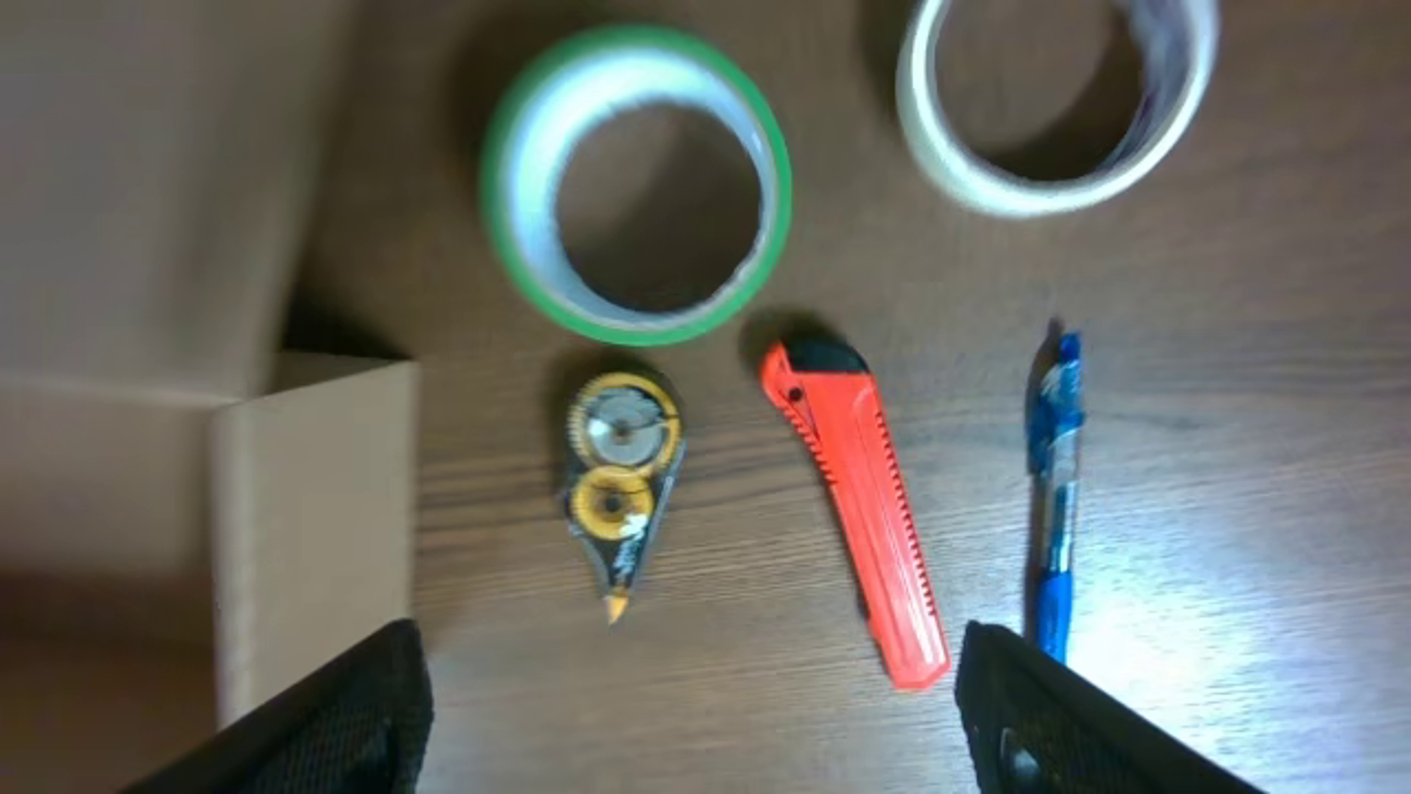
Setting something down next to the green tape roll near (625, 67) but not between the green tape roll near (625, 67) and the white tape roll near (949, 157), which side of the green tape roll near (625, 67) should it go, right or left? left
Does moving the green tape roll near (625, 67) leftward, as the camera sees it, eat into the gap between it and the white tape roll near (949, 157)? no
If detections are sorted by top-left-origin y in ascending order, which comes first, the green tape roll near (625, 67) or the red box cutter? the green tape roll
